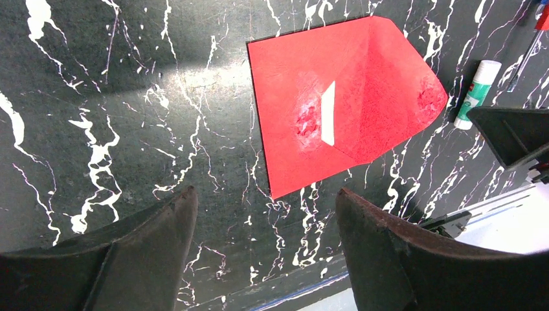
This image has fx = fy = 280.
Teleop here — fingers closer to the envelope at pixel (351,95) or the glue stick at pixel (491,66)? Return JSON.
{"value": "envelope"}
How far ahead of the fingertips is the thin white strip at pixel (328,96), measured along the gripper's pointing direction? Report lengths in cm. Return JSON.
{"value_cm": 12.7}
